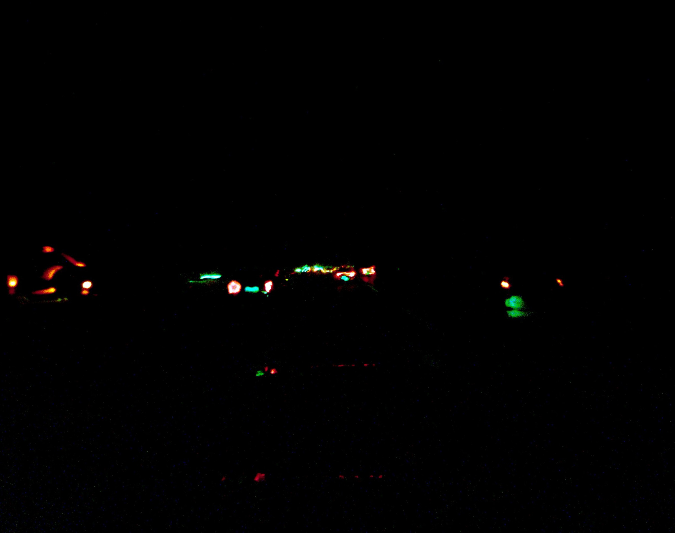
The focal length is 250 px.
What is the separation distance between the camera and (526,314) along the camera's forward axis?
4701 mm

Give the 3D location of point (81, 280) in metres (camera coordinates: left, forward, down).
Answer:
(6.73, 6.52, 0.39)

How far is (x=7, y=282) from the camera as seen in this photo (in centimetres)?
513

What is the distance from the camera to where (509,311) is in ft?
17.1

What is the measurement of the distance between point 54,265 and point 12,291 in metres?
1.00

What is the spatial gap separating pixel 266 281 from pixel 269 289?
1.09 ft

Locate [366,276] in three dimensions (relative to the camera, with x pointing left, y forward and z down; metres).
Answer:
(-3.60, 38.01, 1.76)

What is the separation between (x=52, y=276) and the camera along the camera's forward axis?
5907 millimetres

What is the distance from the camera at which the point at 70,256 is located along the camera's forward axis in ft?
20.9

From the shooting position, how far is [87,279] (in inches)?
263

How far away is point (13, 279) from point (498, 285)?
10.3 m

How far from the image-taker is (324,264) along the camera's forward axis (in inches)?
2408

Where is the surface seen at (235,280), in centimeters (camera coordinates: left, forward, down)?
(346, 821, 49)

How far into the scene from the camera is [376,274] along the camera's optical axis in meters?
37.9

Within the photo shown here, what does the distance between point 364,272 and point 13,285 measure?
34.4 m

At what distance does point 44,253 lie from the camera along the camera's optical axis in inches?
230
